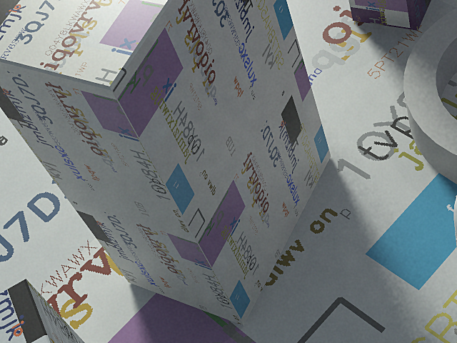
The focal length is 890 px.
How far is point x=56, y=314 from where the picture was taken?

Depth: 37.0 centimeters.

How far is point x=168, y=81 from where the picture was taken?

Depth: 29.6 centimeters.

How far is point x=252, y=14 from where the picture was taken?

Depth: 33.5 centimeters.

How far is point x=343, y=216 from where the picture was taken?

Depth: 42.0 centimeters.

